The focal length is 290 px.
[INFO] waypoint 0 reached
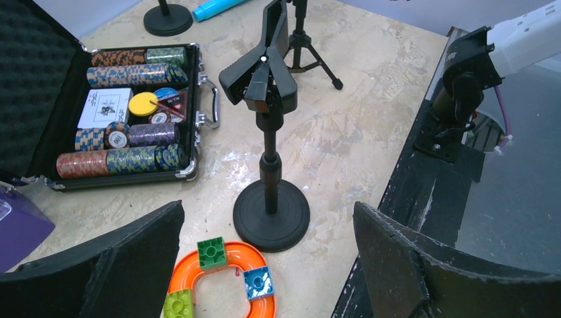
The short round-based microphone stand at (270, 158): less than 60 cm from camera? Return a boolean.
True

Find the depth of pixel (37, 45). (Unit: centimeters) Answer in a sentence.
It's about 47.5 cm away.

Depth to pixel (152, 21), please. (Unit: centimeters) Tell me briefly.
Close to 65.0 cm.

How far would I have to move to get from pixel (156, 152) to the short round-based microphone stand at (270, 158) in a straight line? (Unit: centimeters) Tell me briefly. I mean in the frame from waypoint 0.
Best guess: 21.6 cm.

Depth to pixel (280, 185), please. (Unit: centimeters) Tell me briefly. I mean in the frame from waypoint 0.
About 42.8 cm.

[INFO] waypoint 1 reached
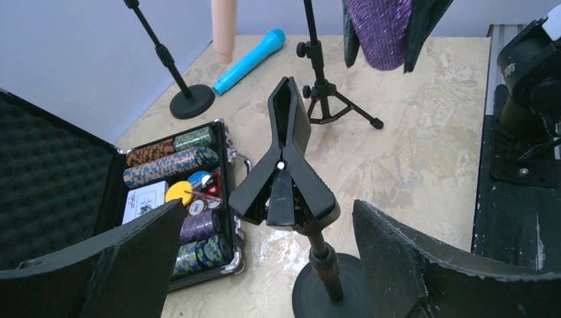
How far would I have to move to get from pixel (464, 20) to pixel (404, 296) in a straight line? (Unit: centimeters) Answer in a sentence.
It comes to 70.9 cm.

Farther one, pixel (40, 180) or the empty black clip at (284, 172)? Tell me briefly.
Pixel (40, 180), I'd say.

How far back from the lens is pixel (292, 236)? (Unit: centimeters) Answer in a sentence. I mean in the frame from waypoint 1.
Pixel (292, 236) sits about 41.2 cm away.

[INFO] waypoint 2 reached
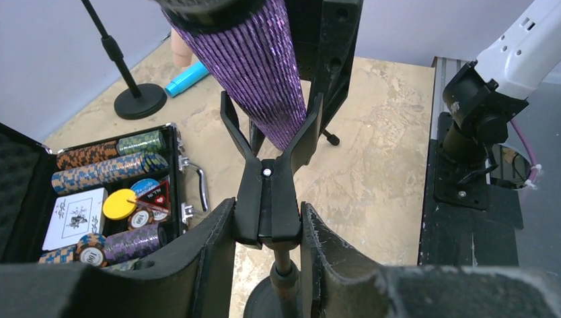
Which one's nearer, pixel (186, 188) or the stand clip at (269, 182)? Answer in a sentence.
The stand clip at (269, 182) is closer to the camera.

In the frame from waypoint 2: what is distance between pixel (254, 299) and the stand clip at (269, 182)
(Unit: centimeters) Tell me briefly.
26.0 cm or so.

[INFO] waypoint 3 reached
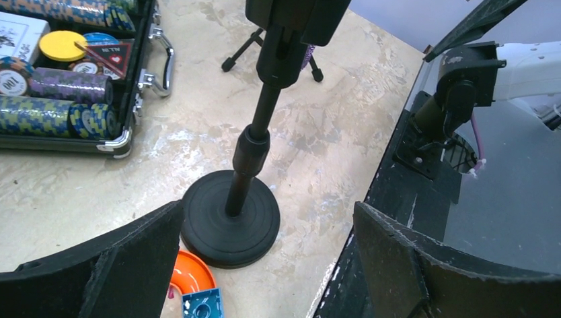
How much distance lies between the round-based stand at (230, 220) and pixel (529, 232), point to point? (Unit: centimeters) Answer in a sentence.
It comes to 44.2 cm.

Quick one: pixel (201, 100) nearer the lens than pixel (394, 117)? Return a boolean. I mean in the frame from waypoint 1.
False

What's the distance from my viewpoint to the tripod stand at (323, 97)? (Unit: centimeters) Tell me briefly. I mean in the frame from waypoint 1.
Approximately 47.2 cm.

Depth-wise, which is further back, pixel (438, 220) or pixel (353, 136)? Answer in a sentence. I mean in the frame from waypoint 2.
Pixel (353, 136) is further.

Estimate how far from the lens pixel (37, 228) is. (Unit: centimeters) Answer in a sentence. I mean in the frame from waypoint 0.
Pixel (37, 228) sits about 38.1 cm away.

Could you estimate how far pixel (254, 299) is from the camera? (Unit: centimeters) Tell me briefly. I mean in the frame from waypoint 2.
Roughly 34.1 cm.

